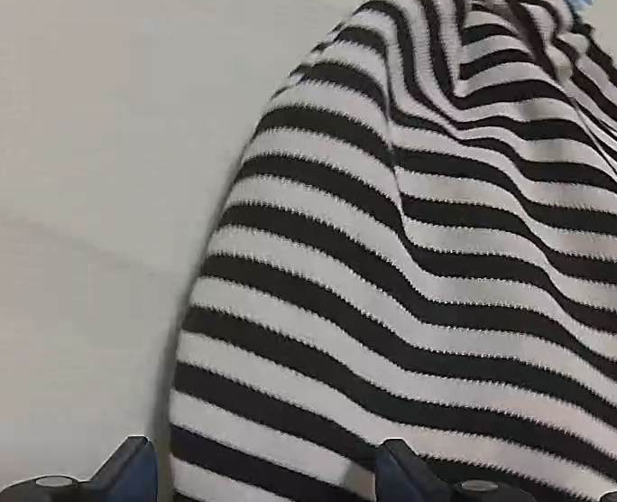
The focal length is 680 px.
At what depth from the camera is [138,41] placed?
0.817 ft

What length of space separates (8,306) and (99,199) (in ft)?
0.159

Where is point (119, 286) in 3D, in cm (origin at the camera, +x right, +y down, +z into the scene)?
(-6.2, 1.1, 21.5)

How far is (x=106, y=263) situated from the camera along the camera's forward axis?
0.216 metres

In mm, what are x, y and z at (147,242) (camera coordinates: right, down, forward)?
(-54, -3, 223)

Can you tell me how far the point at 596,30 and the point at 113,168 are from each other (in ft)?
0.966

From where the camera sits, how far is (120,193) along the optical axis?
226 millimetres

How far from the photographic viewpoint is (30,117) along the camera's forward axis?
0.224m

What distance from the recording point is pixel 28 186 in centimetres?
21.6

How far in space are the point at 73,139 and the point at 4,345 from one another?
7.7cm

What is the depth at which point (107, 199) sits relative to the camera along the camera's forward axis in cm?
22.4

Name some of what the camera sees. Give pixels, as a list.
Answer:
- striped garment [467,301]

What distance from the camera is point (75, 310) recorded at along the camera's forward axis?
20.8 cm

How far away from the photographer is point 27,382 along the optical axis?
0.195m

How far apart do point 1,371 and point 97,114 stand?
0.321ft
